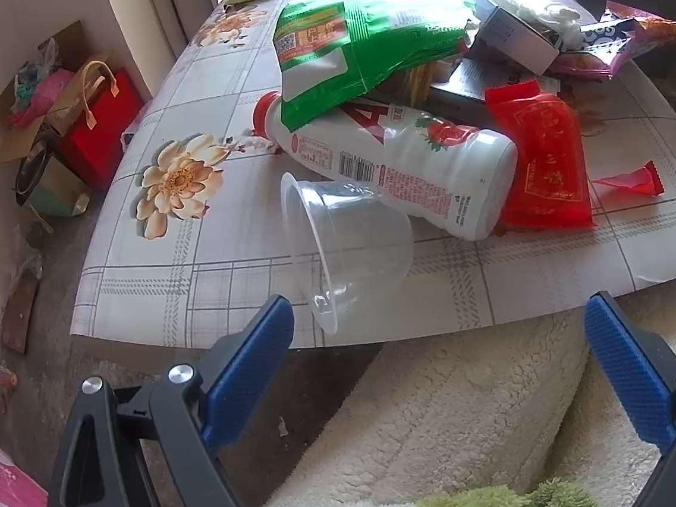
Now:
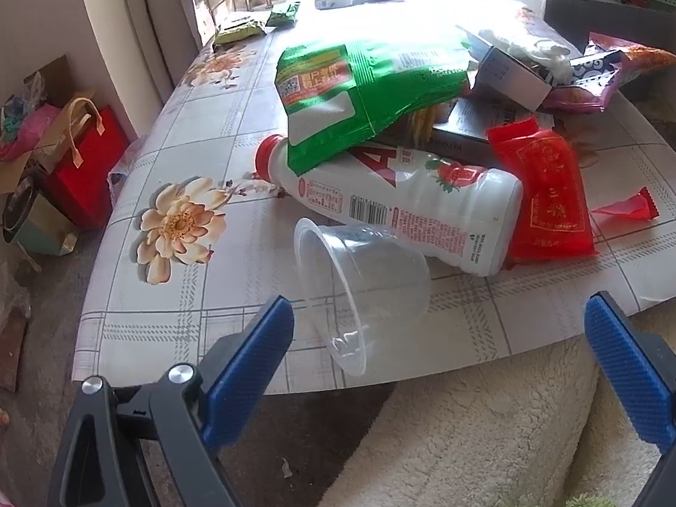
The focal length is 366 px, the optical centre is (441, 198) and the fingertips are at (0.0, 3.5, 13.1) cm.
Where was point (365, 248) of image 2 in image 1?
[350, 206]
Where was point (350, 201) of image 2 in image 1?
[339, 157]
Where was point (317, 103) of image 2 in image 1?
[312, 59]
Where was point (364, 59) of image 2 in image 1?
[361, 16]
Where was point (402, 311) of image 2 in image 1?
[384, 272]
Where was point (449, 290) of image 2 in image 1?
[437, 253]
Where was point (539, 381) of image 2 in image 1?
[522, 356]
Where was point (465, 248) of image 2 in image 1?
[450, 209]
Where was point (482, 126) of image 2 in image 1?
[483, 87]
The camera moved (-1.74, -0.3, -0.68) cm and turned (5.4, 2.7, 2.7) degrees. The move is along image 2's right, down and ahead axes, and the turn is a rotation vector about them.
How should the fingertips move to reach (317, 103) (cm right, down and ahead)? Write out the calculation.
In image 1: (312, 59)
Lens distortion: too large to triangulate
Estimated depth ≈ 22.7 cm
Right of the camera ≈ -8.2 cm
Down from the camera ≈ -6.3 cm
Offset = (right, down, depth) − fingertips = (-8.2, -6.3, 22.7) − (0.0, 3.5, 13.1) = (-8.2, -9.8, 9.6) cm
Between the fingers? no
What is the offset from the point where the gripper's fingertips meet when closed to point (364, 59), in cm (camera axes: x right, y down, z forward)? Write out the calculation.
In image 1: (361, 16)
Lens distortion: too large to triangulate
Estimated depth ≈ 23.7 cm
Right of the camera ≈ -5.3 cm
Down from the camera ≈ -9.6 cm
Offset = (right, down, depth) − fingertips = (-5.3, -9.6, 23.7) − (0.0, 3.5, 13.1) = (-5.3, -13.1, 10.6) cm
Between the fingers? no
